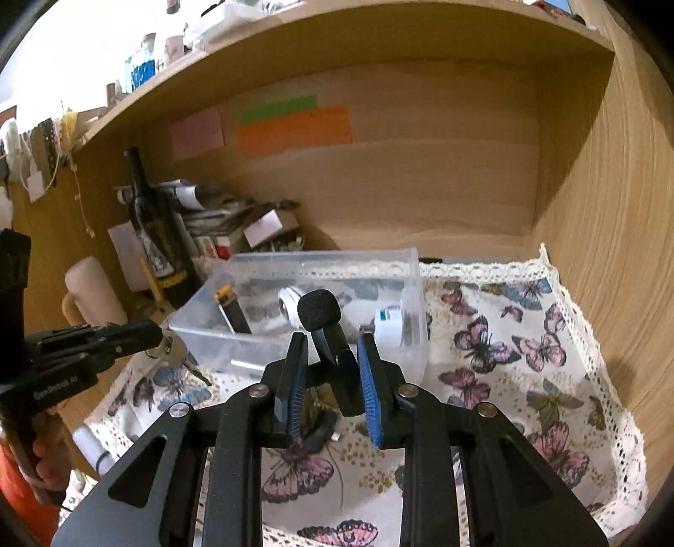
- deeper object, the small black microphone at pixel column 322, row 320 vs the butterfly-print cloth at pixel column 497, row 349: the butterfly-print cloth
- depth reading for the surface at column 415, row 224: 41 cm
- depth order the surface at column 199, row 380 vs the surface at column 399, row 163 - farther: the surface at column 399, row 163
- depth of the surface at column 349, row 295: 36 cm
- distance between the butterfly-print cloth at pixel column 497, row 349 and the small black microphone at pixel column 322, row 320: 23 cm
- the surface at column 316, row 123 vs the surface at column 485, row 301 depth delta: 6 cm
- the surface at column 402, row 203 depth from viewpoint: 40 cm
